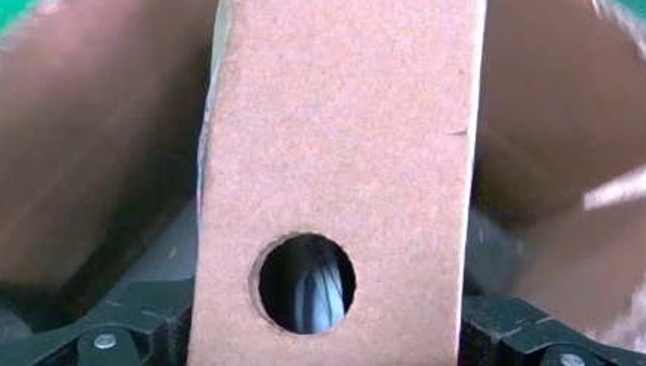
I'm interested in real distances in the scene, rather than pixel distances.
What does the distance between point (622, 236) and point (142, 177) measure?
319 millimetres

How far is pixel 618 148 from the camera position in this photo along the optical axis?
0.383 meters

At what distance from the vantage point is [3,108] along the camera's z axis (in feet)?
0.988

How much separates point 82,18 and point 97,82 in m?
0.054

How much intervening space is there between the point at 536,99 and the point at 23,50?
281mm

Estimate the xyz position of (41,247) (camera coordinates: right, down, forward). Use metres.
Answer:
(-0.194, 0.044, 0.431)

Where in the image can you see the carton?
(47, 174)

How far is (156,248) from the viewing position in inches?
19.14

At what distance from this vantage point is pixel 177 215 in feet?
1.641

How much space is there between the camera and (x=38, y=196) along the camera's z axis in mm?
390

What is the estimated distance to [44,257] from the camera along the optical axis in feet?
1.436

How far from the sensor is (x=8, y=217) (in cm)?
37.4

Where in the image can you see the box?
(347, 99)

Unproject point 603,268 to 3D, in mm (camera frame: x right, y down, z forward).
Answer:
(144, 45, 348)

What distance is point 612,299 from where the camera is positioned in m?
0.310
